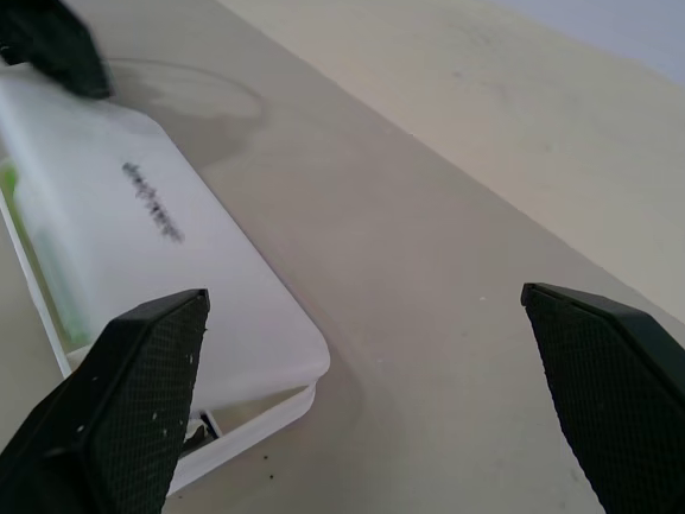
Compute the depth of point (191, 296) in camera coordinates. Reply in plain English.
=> It's 0.095m away.
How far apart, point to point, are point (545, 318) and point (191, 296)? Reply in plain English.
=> Somewhere around 0.071m.
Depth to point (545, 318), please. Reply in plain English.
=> Looks like 0.094m.
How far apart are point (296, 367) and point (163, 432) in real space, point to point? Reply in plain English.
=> My estimate is 0.089m.
